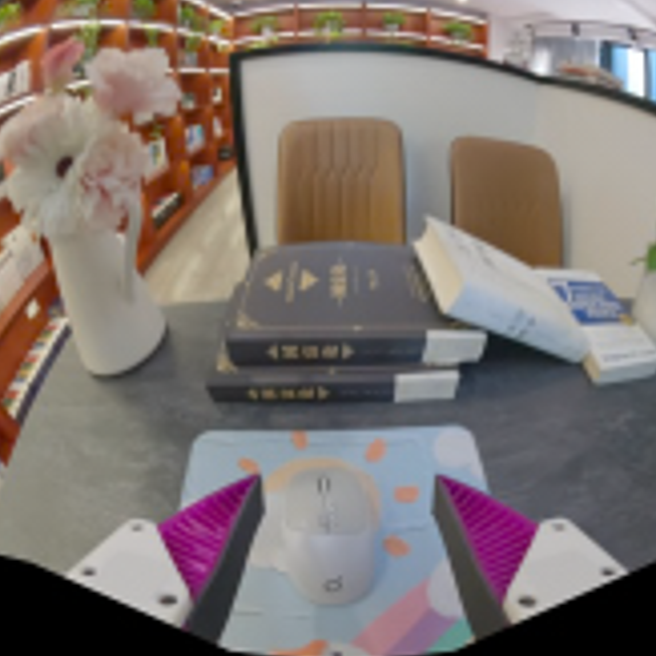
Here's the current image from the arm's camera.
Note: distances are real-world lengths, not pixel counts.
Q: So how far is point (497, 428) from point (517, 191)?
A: About 33.6 in.
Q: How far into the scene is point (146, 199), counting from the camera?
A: About 88.3 in.
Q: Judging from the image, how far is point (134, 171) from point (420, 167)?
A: About 45.6 in.
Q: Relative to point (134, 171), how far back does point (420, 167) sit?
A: About 36.8 in.
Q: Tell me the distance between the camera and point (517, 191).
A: About 34.0 in.
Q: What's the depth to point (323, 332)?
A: About 12.1 in.
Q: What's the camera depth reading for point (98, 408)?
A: About 12.8 in.
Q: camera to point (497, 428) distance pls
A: About 11.5 in.
